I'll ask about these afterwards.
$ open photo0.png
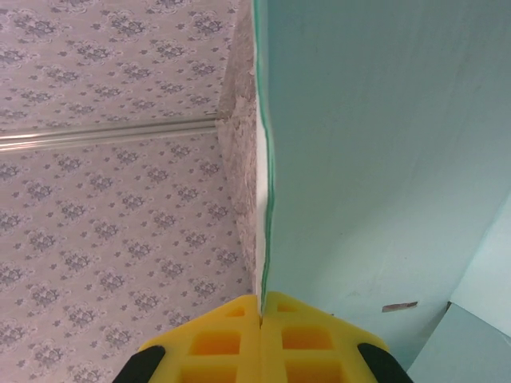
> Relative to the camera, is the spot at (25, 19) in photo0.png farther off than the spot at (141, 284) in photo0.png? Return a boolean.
false
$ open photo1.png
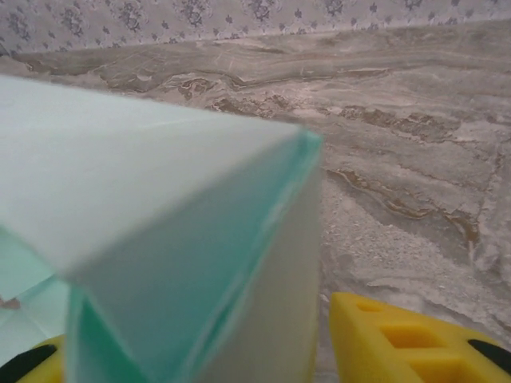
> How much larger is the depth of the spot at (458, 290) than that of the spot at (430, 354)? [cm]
16.2
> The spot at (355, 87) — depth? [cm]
38.3
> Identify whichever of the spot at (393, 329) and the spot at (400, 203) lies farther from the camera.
spot at (400, 203)
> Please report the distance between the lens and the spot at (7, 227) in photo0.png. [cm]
66.1
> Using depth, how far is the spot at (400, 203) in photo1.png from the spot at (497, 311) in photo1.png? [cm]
10.1
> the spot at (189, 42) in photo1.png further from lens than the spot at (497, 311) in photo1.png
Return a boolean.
true
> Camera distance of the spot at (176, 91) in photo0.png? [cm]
68.9
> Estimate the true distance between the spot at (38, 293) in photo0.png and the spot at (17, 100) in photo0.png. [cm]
38.8
